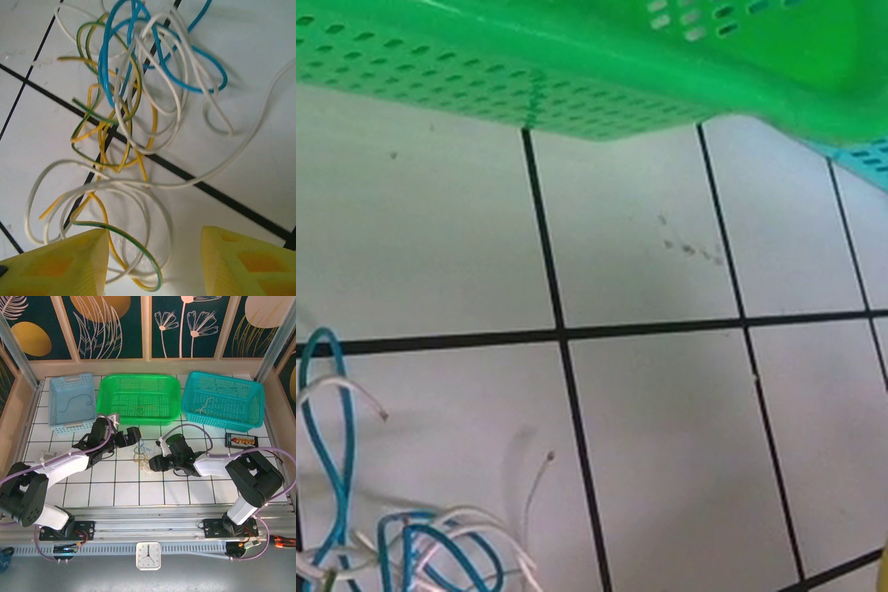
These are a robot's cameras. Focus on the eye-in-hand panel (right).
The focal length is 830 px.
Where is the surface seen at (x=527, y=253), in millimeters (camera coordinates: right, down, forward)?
(-21, -14, 268)

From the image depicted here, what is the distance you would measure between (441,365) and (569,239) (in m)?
0.071

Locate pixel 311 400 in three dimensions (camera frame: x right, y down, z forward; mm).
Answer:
(-71, 27, 204)

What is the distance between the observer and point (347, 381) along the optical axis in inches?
8.28

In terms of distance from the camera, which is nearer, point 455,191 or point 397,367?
point 397,367

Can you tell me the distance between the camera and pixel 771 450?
336 millimetres

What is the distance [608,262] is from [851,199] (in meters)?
0.186

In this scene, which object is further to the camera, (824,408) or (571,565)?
(824,408)

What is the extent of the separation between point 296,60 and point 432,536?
0.125 meters

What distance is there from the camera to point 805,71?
26.8 cm

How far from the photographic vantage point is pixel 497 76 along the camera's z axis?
205mm

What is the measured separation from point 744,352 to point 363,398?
172mm

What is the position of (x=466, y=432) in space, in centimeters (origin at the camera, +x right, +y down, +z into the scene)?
(-3.6, 3.9, 23.6)

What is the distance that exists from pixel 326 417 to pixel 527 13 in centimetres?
11.6

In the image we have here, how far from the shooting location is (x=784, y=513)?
1.088 ft

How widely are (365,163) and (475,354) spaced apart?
6.4 cm

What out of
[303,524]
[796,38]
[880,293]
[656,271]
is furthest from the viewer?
[880,293]

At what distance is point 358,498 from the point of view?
0.207m

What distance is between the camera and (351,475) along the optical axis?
0.679 ft

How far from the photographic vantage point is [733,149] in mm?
369

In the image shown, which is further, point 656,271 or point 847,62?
point 656,271

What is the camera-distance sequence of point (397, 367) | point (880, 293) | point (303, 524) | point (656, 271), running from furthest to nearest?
point (880, 293), point (656, 271), point (397, 367), point (303, 524)

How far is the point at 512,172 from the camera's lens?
27.2cm
